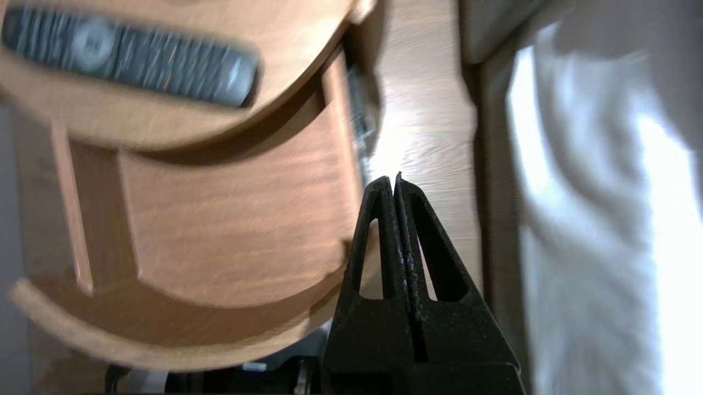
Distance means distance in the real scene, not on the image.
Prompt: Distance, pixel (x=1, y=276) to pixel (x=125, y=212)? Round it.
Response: Close to 0.77 m.

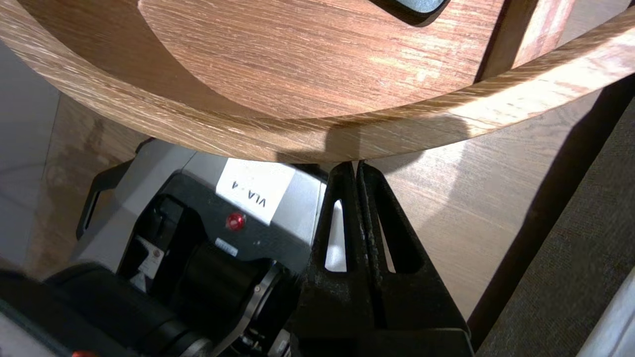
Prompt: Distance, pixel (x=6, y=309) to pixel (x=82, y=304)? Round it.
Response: Close to 0.07 m.

